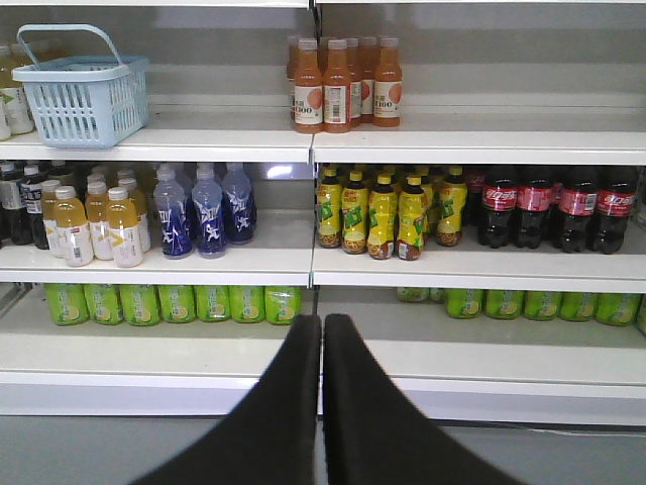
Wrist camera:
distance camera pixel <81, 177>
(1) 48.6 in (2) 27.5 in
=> (1) 48.6 in
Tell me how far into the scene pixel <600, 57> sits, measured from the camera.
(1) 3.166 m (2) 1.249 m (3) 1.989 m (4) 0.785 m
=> (2) 1.249 m
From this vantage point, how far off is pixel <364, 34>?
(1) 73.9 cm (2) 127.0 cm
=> (2) 127.0 cm
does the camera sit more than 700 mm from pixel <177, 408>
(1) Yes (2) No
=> (1) Yes
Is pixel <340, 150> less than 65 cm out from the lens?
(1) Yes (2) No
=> (2) No
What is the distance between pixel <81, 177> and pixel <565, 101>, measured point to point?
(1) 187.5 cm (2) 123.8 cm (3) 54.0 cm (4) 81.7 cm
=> (2) 123.8 cm
